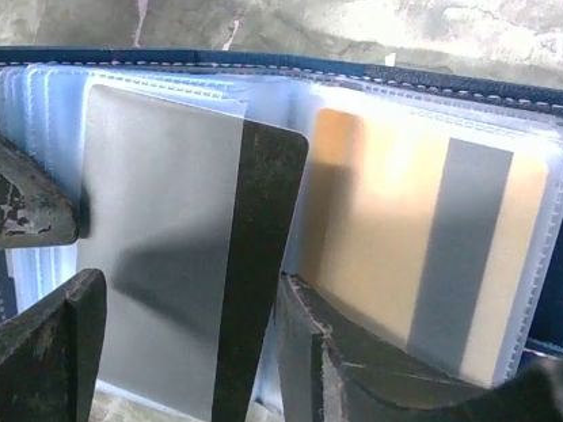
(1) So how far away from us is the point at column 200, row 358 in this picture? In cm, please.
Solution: 15.1
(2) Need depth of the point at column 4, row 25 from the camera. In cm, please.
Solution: 22.3
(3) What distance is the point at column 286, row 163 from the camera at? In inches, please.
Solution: 5.0
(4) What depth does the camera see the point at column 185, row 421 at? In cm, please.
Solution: 20.1
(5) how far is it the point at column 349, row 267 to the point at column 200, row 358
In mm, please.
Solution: 47
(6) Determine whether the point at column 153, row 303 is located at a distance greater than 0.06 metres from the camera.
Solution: yes
